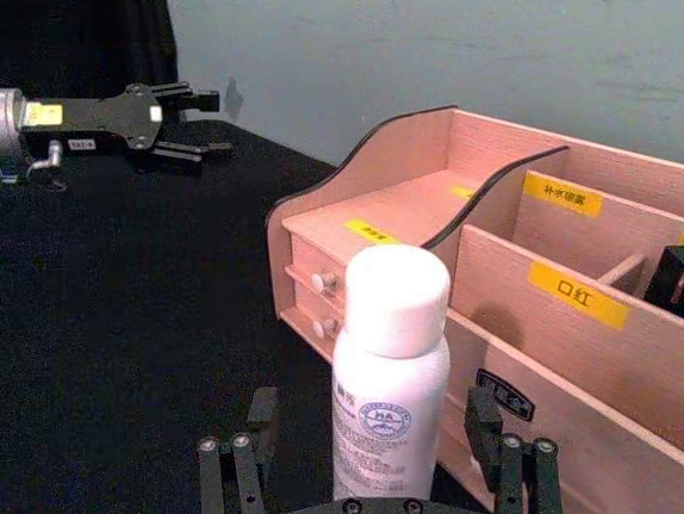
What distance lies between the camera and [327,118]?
656 mm

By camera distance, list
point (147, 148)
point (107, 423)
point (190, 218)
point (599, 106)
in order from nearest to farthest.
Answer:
1. point (107, 423)
2. point (147, 148)
3. point (599, 106)
4. point (190, 218)

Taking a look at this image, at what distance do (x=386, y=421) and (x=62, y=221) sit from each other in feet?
1.589

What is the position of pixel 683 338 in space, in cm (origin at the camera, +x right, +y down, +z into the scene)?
(14.4, 3.4, 19.3)

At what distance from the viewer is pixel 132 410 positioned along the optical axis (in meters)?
0.288

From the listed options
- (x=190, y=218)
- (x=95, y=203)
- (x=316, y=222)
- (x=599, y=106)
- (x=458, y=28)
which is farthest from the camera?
(x=95, y=203)

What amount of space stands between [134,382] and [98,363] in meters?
0.036

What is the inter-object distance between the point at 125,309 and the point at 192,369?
0.321ft

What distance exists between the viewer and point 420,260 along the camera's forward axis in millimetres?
161

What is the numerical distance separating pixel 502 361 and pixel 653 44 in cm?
29.1

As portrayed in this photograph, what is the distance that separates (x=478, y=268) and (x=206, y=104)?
0.947 feet

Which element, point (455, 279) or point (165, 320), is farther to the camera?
point (165, 320)

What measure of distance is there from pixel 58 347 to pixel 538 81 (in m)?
0.443

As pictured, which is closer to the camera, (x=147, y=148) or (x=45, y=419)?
(x=45, y=419)

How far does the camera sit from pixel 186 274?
42.0 cm

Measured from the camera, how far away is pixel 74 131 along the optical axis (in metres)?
0.350

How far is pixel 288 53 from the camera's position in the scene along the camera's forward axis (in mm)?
670

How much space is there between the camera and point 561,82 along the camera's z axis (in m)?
0.397

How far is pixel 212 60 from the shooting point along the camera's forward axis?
0.840m

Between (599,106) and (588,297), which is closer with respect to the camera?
(588,297)

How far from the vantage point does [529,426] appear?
203mm

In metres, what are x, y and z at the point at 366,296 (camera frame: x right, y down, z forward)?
(0.008, 0.012, 0.149)

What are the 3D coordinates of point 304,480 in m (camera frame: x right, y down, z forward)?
(-0.020, 0.118, 0.248)
